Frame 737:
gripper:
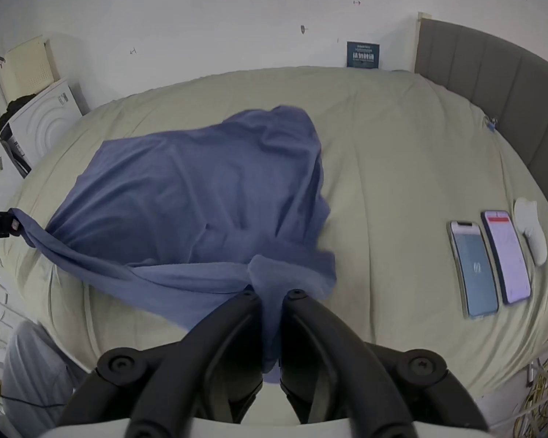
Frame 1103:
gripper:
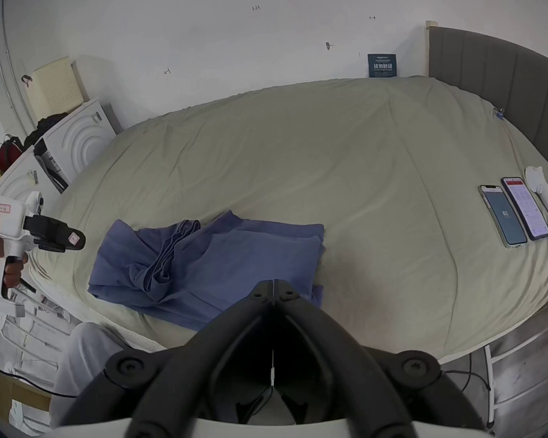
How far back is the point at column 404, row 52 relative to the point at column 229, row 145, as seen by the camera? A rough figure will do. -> 204 mm
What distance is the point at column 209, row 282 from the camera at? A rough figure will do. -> 279 mm
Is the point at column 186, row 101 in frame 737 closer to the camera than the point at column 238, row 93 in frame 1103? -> Yep
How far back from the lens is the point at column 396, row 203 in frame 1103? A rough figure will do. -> 312 mm
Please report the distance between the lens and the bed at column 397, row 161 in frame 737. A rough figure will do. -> 320 mm
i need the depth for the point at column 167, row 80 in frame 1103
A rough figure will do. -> 1010 mm
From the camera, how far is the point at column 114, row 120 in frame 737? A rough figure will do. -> 623 mm
